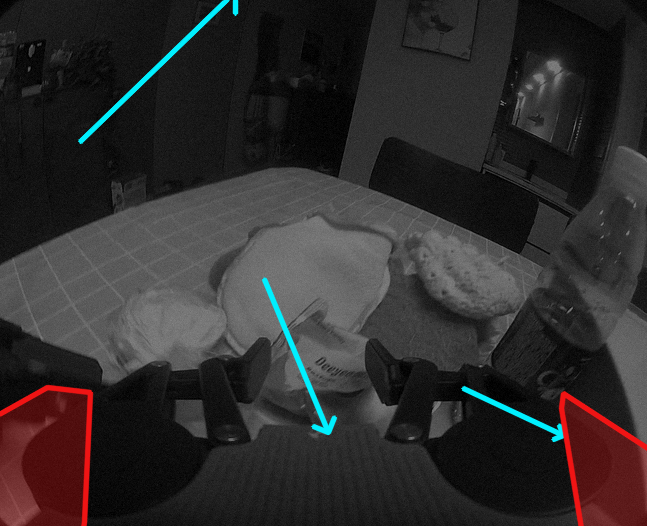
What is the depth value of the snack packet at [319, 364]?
0.6 ft
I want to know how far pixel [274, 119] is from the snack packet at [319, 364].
9.7 ft
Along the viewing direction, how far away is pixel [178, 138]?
6.8 ft
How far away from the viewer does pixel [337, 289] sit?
0.8 ft
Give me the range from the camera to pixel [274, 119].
8.7 ft
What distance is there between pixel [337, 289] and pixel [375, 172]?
1.8 ft
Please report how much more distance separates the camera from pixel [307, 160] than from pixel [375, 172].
8.2 ft
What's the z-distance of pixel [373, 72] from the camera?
5.4 ft
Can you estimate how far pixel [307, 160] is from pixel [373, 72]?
5.3 ft
